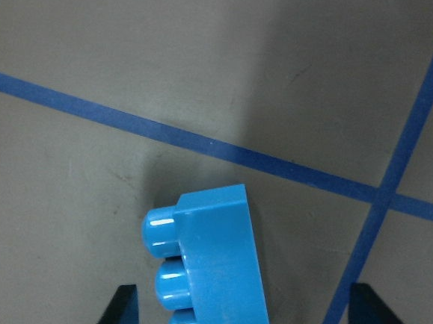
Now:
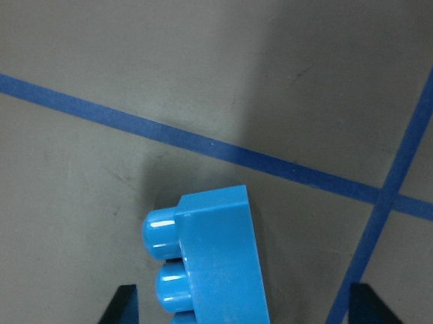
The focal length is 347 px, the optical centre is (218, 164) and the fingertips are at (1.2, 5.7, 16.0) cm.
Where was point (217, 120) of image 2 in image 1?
[217, 120]
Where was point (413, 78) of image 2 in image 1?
[410, 78]
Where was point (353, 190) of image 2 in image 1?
[351, 189]
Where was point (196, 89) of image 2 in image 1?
[195, 89]
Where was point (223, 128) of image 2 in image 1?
[222, 128]
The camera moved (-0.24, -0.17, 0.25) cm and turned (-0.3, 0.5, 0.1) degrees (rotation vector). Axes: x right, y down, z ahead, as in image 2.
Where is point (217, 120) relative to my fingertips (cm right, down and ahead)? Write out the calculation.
Match in image 1: (217, 120)
Lens distortion: small
Corrected for the turn = (217, 120) rotated by (0.3, -0.5, -0.1) degrees = (214, 118)
Shift in x = 214 - 217 = -3 px, too small to triangulate
Depth ≈ 18.8 cm
Right of the camera = (x - centre x) · depth / focal length = (217 - 218) · 18.8 / 347 = -0.1 cm
Down from the camera = (y - centre y) · depth / focal length = (120 - 164) · 18.8 / 347 = -2.4 cm
Offset = (right, down, depth) - fingertips = (-0.1, -2.4, 18.8) - (1.2, 5.7, 16.0) = (-1.3, -8.1, 2.8) cm
Between the fingers? no
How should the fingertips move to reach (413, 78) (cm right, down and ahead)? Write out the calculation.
Match in image 1: (410, 78)
Lens distortion: small
Corrected for the turn = (410, 78) rotated by (0.3, -0.5, -0.1) degrees = (406, 76)
Shift in x = 406 - 413 = -7 px, too small to triangulate
Depth ≈ 18.2 cm
Right of the camera = (x - centre x) · depth / focal length = (413 - 218) · 18.2 / 347 = 10.2 cm
Down from the camera = (y - centre y) · depth / focal length = (78 - 164) · 18.2 / 347 = -4.5 cm
Offset = (right, down, depth) - fingertips = (10.2, -4.5, 18.2) - (1.2, 5.7, 16.0) = (9.0, -10.2, 2.2) cm
Between the fingers? no
